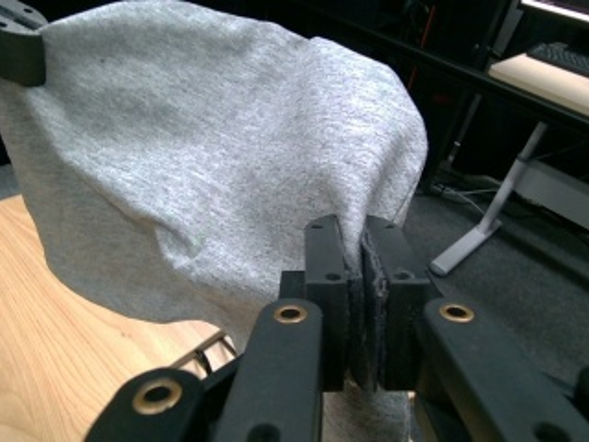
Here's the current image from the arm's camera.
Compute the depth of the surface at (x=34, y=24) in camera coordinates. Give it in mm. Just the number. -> 164
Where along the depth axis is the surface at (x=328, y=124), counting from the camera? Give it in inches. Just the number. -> 5.7
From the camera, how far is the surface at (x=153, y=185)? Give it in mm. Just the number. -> 169
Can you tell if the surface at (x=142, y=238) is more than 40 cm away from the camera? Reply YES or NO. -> NO
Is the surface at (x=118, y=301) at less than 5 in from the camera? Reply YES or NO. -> NO
